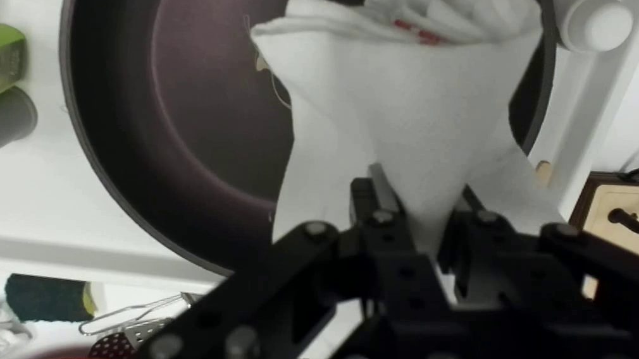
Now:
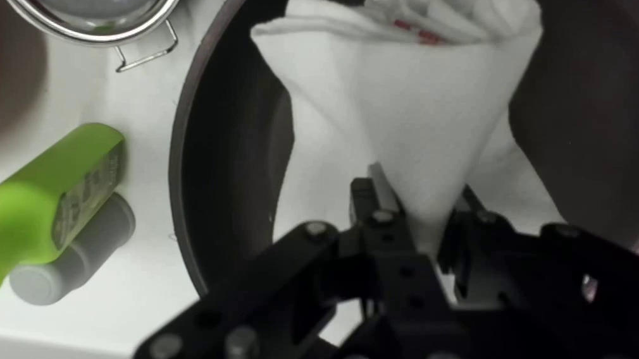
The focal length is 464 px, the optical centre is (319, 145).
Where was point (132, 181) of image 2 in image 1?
[33, 80]
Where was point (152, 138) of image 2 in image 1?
[50, 40]
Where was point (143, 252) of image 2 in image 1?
[45, 143]
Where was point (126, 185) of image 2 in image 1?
[27, 82]
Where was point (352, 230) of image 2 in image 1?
on the gripper
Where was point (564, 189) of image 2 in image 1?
hidden
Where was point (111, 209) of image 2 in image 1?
[13, 98]
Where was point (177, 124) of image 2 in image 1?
[66, 11]
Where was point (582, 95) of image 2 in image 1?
hidden
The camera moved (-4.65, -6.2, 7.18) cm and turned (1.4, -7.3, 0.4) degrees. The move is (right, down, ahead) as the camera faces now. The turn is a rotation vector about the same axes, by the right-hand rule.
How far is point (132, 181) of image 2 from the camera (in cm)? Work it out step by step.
In image 1: (33, 80)
Lens distortion: small
Without the rotation = (33, 80) rotated by (-1.4, 7.3, -0.4) degrees = (109, 97)
Parallax in y = 97 - 181 = -84 px
Pixels from centre = 97 - 145 = -48 px
Depth = (focal length * move down - pixels from centre * move ahead) / parallax = (464 * (-6.2) - (-48) * 7.18) / (-84) = (-2876.8 - (-344.64)) / (-84) = -2532.16 / (-84) = 30.1 cm
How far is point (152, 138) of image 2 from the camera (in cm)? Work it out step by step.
In image 1: (50, 40)
Lens distortion: small
Without the rotation = (50, 40) rotated by (-1.4, 7.3, -0.4) degrees = (124, 59)
Parallax in y = 59 - 138 = -79 px
Pixels from centre = 59 - 145 = -86 px
Depth = (focal length * move down - pixels from centre * move ahead) / parallax = (464 * (-6.2) - (-86) * 7.18) / (-79) = (-2876.8 - (-617.48)) / (-79) = -2259.32 / (-79) = 28.6 cm
